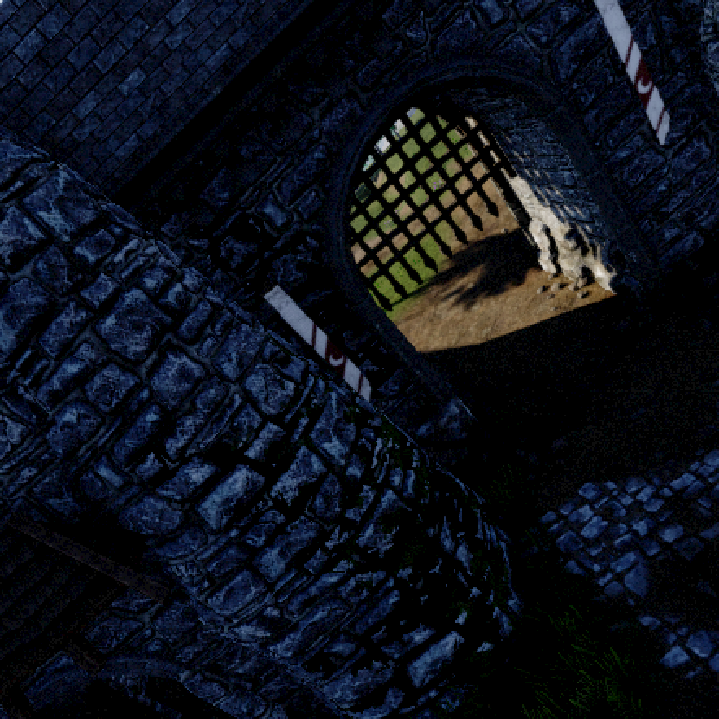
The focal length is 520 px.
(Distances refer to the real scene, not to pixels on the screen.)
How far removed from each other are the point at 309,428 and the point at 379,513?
1.52 m

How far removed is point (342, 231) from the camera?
917 centimetres

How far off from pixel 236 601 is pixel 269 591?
437 mm

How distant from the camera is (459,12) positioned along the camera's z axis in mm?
8602

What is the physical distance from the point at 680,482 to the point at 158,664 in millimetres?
8411

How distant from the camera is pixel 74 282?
18.1 ft

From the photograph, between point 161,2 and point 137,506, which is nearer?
point 137,506

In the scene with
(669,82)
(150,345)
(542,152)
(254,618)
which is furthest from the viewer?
(542,152)

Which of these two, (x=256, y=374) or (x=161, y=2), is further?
(x=161, y=2)

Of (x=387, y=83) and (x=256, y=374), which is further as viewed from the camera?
(x=387, y=83)

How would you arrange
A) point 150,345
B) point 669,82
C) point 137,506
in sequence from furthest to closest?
point 669,82
point 137,506
point 150,345

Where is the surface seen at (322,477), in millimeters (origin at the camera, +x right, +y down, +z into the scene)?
(-489, 1532, 6725)

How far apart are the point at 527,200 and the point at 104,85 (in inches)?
401

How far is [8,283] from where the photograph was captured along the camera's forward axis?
537 centimetres

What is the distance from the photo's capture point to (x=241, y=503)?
630 cm

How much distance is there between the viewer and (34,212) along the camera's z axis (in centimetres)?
533

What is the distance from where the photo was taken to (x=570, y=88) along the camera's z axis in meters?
9.53

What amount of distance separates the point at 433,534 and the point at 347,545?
1.46 meters

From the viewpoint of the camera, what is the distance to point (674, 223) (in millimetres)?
11092

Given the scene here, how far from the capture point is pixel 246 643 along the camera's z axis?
7.67 meters

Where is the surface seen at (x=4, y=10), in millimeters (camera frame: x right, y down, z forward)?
(-4745, -4643, 6712)

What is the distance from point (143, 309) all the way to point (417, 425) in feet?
22.0

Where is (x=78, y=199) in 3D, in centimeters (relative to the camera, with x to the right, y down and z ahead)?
(-319, -181, 575)
